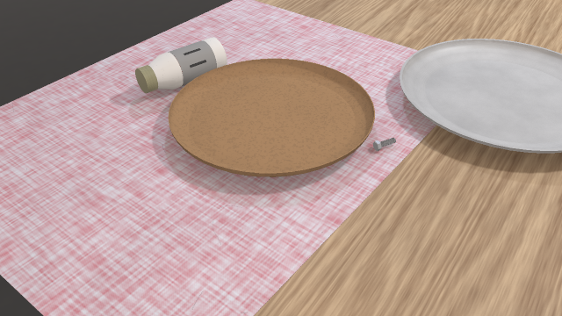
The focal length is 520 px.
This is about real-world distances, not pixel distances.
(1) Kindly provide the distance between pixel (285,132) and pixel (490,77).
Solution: Roughly 27 cm
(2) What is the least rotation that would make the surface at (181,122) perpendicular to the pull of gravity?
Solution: Roughly 23°
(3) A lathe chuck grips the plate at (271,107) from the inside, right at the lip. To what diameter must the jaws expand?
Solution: Roughly 22 cm
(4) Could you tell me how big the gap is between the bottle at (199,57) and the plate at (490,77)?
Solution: Roughly 21 cm
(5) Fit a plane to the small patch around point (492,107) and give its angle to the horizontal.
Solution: Roughly 0°
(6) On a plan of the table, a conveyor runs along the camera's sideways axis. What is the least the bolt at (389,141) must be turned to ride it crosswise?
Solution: Roughly 64°
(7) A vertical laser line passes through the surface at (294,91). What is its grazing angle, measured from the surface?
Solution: Roughly 90°
